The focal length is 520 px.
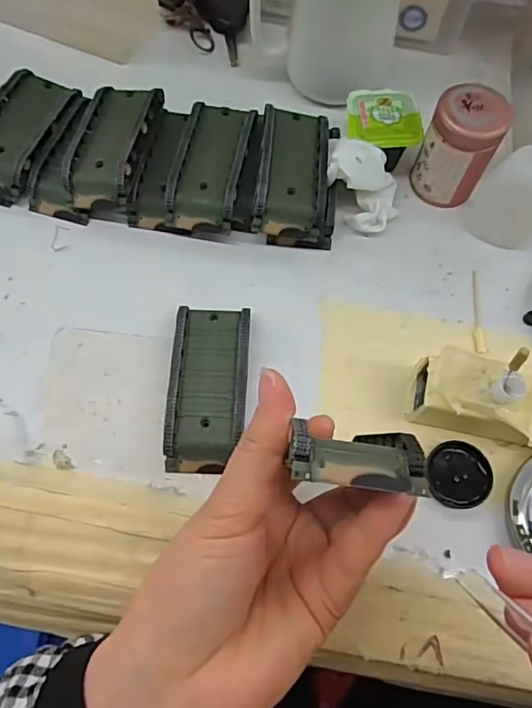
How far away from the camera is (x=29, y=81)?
0.375m

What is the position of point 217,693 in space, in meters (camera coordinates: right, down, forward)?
(-0.016, 0.114, 0.174)

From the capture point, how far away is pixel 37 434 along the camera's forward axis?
29.6cm

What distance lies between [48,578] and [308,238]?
0.797ft

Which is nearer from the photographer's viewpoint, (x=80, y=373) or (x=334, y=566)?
(x=334, y=566)

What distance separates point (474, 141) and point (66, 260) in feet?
0.871

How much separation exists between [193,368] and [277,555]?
12.3 cm

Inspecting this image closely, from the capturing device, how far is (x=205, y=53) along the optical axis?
413 millimetres

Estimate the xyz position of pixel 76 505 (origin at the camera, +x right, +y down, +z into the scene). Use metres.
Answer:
(-0.100, 0.081, 0.274)

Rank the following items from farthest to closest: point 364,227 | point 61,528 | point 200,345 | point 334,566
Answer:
point 364,227 → point 200,345 → point 61,528 → point 334,566

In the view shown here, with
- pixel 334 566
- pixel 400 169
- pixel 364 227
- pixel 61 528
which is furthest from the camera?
pixel 400 169

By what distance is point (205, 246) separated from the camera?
34.4cm

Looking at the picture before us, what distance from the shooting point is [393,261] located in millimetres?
342

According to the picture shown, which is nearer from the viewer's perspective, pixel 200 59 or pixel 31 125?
pixel 31 125

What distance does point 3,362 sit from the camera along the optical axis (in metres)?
0.312

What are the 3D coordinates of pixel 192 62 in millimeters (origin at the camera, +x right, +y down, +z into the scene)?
(-58, -230, 407)

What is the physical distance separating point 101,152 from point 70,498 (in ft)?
0.717

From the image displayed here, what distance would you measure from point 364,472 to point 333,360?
15.5 cm

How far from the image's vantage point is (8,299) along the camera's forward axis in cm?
32.9

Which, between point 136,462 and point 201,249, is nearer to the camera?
point 136,462

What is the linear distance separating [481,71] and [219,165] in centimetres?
23.7

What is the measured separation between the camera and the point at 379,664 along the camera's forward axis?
0.254 metres

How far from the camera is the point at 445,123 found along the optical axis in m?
0.309
